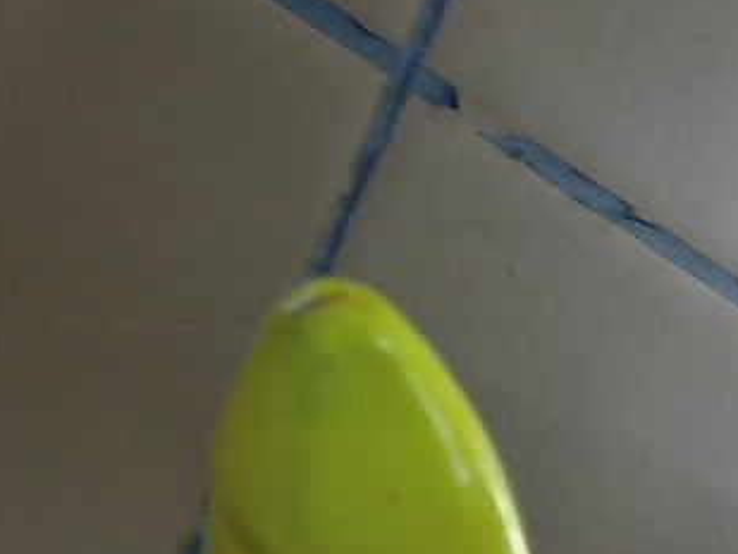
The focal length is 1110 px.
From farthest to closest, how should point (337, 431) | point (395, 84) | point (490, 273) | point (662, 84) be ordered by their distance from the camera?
point (662, 84) → point (490, 273) → point (395, 84) → point (337, 431)

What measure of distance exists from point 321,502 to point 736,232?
39.9 cm

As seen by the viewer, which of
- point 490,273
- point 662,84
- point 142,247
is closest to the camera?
point 142,247

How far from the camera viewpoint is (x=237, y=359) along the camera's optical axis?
365mm

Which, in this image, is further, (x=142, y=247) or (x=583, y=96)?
(x=583, y=96)

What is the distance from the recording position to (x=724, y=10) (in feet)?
1.512

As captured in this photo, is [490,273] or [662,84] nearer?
[490,273]

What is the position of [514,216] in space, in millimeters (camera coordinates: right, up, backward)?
(54, 23, -420)

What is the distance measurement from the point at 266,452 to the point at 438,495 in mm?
21

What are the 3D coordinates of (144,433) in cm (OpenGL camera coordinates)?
(-7.1, -5.0, -35.2)

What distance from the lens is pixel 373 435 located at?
136mm

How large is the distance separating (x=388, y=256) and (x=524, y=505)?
128 millimetres

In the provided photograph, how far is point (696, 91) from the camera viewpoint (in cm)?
46.1

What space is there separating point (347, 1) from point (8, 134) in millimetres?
120

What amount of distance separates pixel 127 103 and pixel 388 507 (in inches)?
8.75

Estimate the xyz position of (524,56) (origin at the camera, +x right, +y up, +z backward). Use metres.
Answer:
(0.056, 0.081, -0.407)

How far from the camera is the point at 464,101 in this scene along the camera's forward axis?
0.396 metres

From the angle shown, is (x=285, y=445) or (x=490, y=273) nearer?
(x=285, y=445)

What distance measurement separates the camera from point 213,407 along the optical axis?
1.194 feet

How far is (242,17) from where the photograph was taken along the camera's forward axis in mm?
342

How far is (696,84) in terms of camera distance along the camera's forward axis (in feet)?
1.510

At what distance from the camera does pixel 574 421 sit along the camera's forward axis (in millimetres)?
459

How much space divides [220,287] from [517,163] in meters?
0.127
